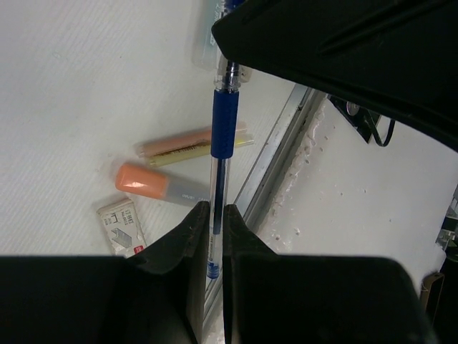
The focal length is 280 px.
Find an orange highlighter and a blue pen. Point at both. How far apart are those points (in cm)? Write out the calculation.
Orange highlighter: at (134, 179), depth: about 24.3 cm
Blue pen: at (225, 94), depth: about 11.1 cm
Offset across the image: about 8.7 cm
Depth offset = 24.3 - 11.1 = 13.2 cm
Straight-line distance = sqrt(offset across the image^2 + depth offset^2) = sqrt(8.7^2 + 13.2^2) = 15.8 cm
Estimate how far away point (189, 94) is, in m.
0.275
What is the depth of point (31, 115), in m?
0.211
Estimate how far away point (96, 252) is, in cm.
25.2
